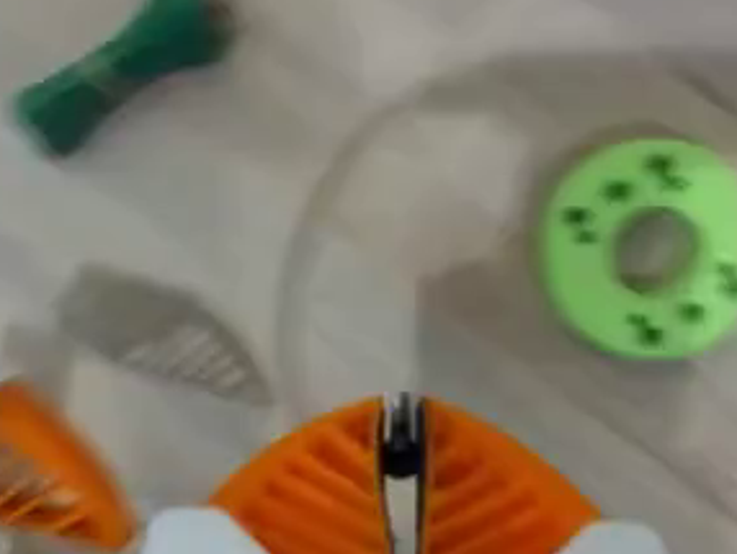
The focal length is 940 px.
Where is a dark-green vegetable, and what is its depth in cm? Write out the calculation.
Location: (119, 65)
Edge pixels: (25, 127), (220, 1)
Span in pixels = √((220 − 25)² + (127 − 1)²) = 232 px
Real span ≈ 9.4 cm
Distance from the camera = focal length × real span ÷ span in pixels = 940 × 9.4 ÷ 232 = 38.1 cm
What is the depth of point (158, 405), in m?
0.438
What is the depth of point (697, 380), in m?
0.413
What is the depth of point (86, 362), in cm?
43.5
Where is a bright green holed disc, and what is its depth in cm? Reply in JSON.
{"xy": [658, 243], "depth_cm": 39.6}
